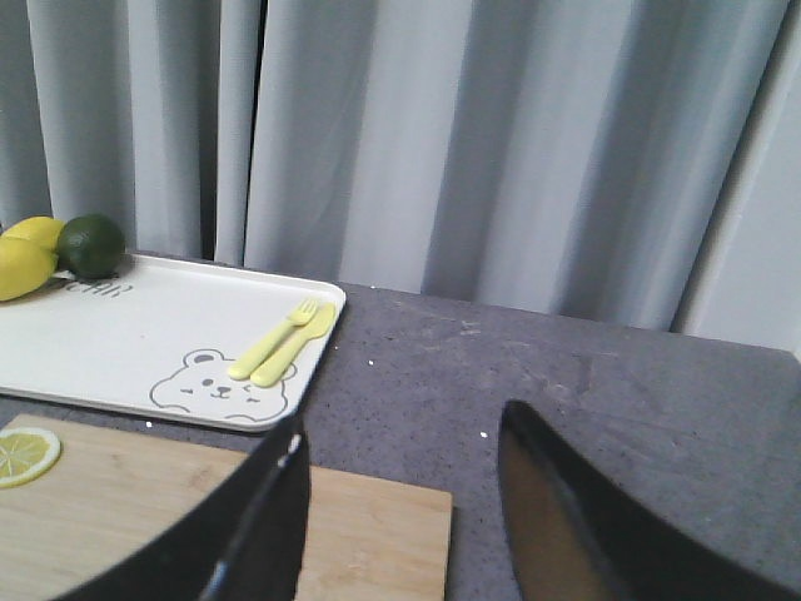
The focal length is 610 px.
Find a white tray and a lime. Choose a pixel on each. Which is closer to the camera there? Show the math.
White tray: pixel (143, 343), depth ≈ 58.3 cm
Lime: pixel (90, 247), depth ≈ 65.1 cm
Compare the depths: 58.3 < 65.1
Closer to the camera: white tray
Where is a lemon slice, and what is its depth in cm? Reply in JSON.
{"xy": [29, 450], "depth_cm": 42.4}
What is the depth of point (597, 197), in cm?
70.0
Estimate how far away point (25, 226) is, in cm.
66.0
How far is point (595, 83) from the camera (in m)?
0.64
